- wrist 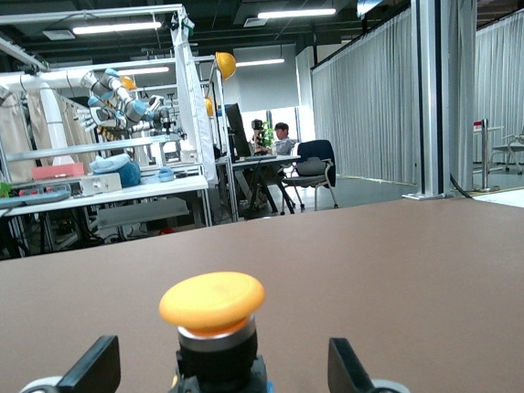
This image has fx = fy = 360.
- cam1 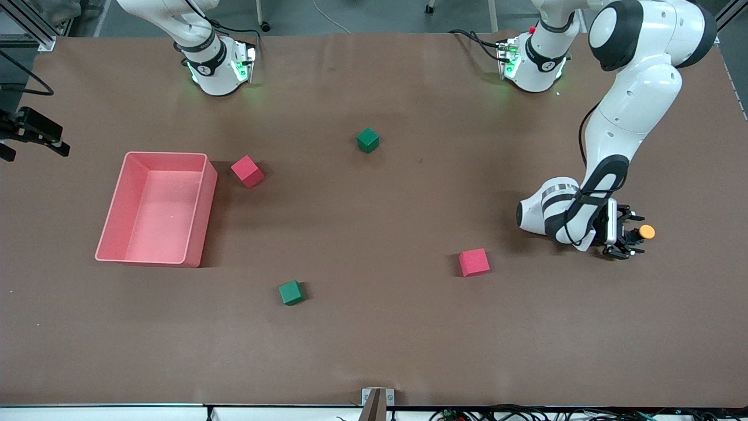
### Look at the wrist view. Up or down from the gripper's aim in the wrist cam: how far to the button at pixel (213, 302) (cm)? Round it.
4 cm up

